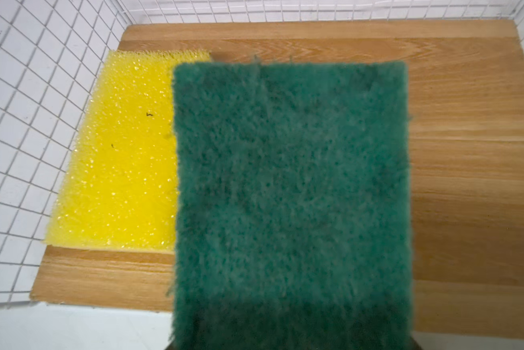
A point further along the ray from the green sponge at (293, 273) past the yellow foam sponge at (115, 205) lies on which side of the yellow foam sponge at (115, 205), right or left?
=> left
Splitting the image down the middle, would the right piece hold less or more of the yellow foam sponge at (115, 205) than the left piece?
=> less
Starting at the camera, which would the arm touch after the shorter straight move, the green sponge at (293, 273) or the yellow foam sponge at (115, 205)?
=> the green sponge
